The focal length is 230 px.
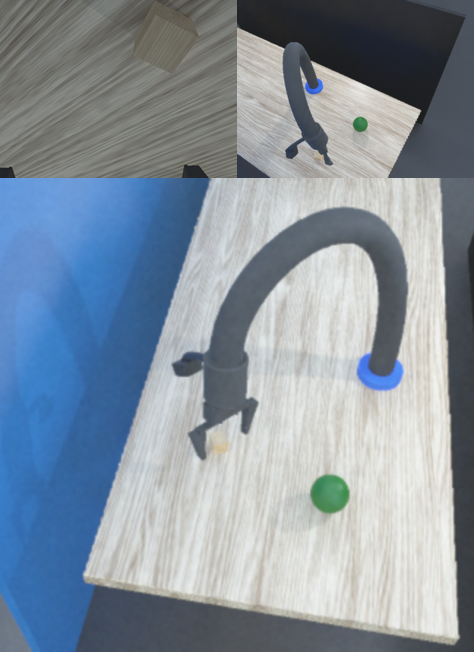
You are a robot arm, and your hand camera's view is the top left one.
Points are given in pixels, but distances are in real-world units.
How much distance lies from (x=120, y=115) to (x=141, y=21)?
0.293 ft

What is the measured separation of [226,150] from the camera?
8.85 inches

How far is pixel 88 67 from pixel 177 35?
7.8cm

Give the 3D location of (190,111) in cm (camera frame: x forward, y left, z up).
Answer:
(20.0, -6.2, -1.9)

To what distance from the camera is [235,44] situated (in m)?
0.160

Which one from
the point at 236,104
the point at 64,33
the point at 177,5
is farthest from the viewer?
the point at 236,104

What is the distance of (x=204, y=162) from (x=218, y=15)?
153 mm

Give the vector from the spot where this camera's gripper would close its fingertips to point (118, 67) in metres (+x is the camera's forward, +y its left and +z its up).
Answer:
(0.059, -0.010, 0.061)

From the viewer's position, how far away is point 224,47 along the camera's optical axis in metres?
0.162

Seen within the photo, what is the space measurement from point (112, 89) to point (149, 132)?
0.060 meters

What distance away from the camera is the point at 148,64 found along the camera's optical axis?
17.7 centimetres

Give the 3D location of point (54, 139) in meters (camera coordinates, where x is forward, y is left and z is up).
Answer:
(0.242, 0.067, -0.052)

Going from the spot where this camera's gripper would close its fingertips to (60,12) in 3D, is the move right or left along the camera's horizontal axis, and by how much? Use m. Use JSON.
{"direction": "left", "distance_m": 0.030}

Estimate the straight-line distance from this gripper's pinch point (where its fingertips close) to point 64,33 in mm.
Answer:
101

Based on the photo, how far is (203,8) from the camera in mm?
148

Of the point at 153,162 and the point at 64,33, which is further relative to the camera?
the point at 153,162

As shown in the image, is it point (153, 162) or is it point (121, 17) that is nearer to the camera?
point (121, 17)

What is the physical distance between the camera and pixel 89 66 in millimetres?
184

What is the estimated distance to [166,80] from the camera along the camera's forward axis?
0.184m

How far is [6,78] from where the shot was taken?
0.656 feet

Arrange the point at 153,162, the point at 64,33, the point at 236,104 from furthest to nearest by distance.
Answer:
the point at 153,162
the point at 236,104
the point at 64,33

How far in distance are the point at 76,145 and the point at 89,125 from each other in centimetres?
3.5

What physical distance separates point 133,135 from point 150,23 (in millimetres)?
124

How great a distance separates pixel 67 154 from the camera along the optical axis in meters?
0.255

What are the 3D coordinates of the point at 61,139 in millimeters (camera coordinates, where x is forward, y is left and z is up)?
(240, 59, -52)

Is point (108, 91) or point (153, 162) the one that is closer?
point (108, 91)

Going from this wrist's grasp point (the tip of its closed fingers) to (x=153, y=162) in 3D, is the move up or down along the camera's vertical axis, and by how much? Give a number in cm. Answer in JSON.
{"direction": "down", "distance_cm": 3.3}
